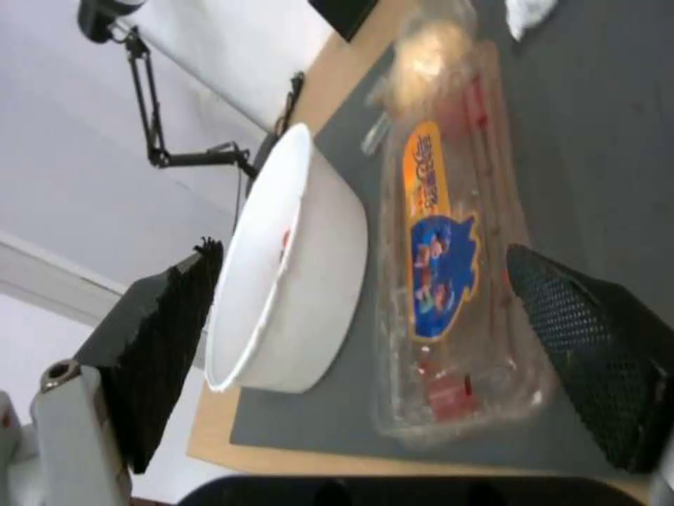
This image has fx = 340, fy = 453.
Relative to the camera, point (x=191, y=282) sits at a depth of 0.10m.
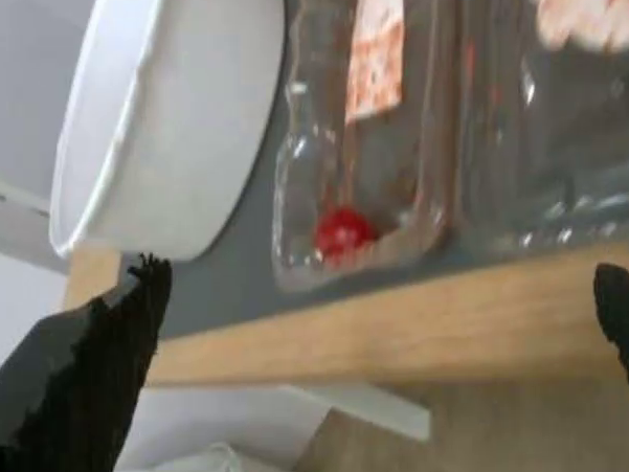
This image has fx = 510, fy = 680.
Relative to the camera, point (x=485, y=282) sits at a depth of 0.19m.
